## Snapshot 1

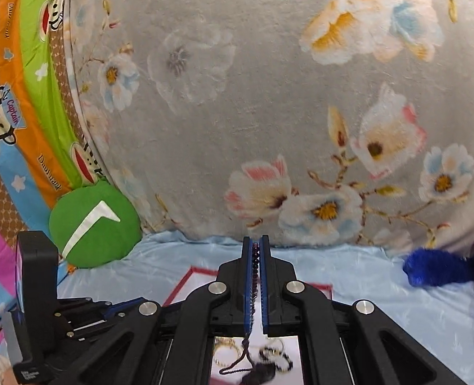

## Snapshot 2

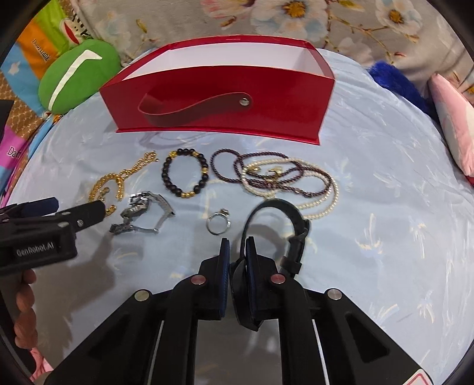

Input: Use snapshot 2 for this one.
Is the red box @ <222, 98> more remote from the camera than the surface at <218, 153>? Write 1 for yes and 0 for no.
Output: 0
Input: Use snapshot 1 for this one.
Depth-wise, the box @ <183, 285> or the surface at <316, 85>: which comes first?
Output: The surface at <316, 85>.
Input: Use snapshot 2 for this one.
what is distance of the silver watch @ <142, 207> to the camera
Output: 6.6 inches.
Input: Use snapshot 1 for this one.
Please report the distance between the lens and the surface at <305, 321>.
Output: 2.4 inches.
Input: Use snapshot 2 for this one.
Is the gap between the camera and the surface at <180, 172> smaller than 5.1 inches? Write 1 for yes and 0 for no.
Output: 0
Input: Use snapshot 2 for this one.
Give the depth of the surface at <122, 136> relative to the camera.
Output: 9.7 inches.
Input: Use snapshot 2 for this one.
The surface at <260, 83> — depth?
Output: 6.4 inches.
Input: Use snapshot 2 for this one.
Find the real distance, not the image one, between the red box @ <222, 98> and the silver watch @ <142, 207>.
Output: 5.7 inches.
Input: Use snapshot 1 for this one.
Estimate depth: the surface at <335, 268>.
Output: 19.8 inches.
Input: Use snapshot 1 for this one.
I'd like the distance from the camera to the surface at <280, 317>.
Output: 2.7 inches.
